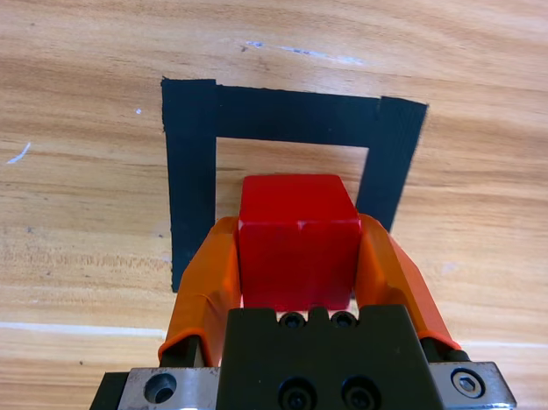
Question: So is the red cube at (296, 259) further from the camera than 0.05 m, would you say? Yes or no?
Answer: yes

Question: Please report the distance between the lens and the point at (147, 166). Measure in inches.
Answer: Approximately 5.6 in.

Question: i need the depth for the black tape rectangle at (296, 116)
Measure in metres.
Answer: Roughly 0.135 m from the viewpoint.

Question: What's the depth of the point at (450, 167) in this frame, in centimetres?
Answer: 14.8 cm from the camera.

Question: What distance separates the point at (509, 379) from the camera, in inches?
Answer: I'd estimate 8.6 in.

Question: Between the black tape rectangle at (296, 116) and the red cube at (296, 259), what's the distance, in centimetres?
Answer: About 5.6 cm, straight-line.

